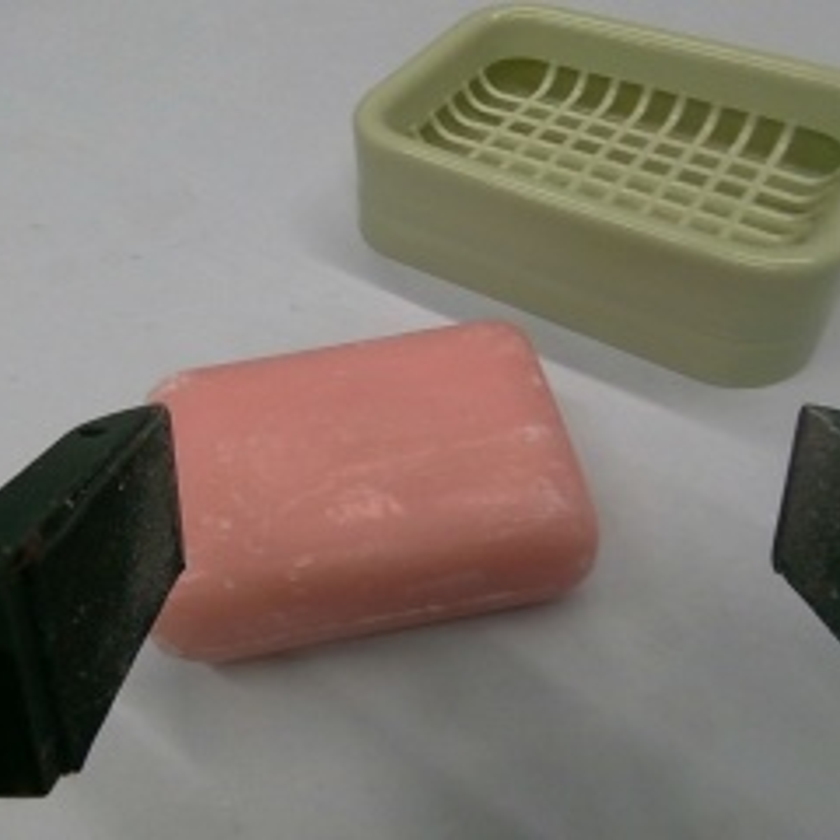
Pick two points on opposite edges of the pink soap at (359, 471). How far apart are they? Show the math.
True span: about 5.2 cm
Edge pixels: (338, 348), (386, 627)
Span in pixels = sqrt((386 - 338)^2 + (627 - 348)^2) = 283 px
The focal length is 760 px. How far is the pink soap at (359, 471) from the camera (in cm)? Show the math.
Distance = focal length * true span / span in pixels = 760 * 5.2 / 283 = 14.0 cm
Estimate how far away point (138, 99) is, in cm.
26.5
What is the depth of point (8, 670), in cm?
6.4
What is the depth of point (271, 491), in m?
0.13
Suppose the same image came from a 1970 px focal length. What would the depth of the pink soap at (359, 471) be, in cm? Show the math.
Distance = focal length * true span / span in pixels = 1970 * 5.2 / 283 = 36.2 cm
